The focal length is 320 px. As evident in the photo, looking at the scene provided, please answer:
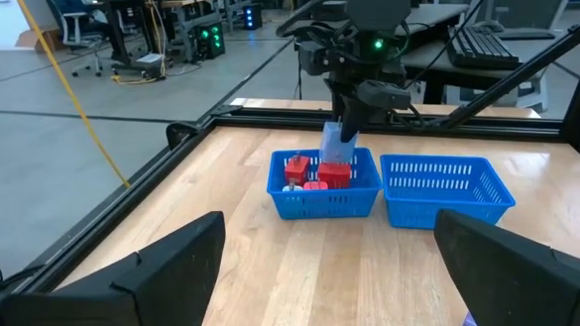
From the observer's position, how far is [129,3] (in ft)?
12.657

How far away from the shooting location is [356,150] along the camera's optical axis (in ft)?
1.632

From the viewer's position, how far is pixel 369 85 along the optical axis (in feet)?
1.163

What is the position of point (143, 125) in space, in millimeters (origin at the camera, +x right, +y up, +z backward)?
(-1281, 329, -2844)

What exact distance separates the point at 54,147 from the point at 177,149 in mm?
2559

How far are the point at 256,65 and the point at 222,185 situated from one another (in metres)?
4.026

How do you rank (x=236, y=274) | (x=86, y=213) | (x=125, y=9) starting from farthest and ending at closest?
(x=125, y=9) > (x=86, y=213) > (x=236, y=274)

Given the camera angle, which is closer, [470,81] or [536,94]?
[470,81]

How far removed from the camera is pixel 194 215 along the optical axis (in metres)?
0.476

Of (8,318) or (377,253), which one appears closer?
(8,318)

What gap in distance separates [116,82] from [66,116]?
3.482 feet

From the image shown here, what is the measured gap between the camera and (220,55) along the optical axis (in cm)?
487.1

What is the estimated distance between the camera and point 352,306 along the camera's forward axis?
1.085 feet

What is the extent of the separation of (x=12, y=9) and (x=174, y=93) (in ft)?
12.307

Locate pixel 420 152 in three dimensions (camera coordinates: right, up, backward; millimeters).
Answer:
(244, 20, -590)

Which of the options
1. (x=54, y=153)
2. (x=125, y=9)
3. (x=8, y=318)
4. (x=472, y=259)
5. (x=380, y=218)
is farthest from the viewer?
(x=125, y=9)

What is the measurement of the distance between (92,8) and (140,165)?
114.47 inches

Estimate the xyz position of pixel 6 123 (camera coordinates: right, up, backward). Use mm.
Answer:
(-2649, 370, -3059)

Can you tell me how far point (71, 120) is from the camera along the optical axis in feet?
10.013

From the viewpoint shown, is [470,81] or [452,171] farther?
[470,81]

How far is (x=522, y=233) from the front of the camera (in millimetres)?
401

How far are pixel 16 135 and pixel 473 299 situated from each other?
3662mm

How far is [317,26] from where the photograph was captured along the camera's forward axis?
0.389 meters
